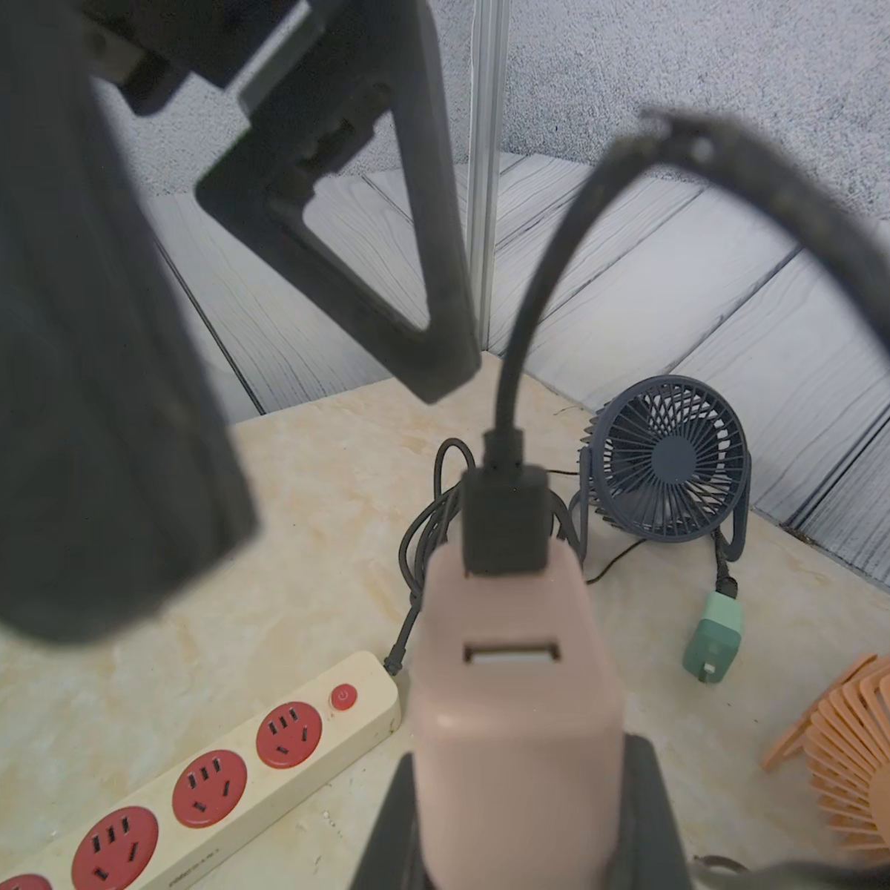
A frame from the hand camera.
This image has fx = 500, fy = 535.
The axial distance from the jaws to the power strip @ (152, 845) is 0.079 m.
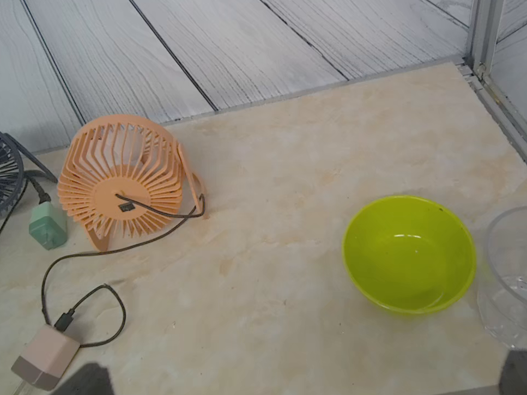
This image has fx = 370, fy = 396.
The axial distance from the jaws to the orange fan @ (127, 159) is 0.276 m.
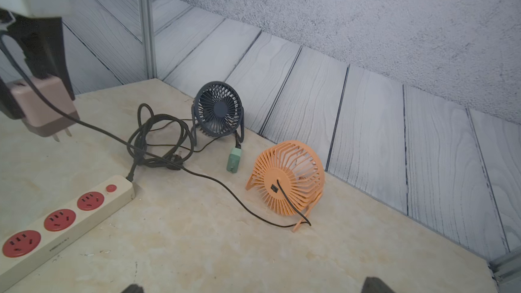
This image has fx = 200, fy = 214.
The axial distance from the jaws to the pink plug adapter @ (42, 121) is 0.129 m.
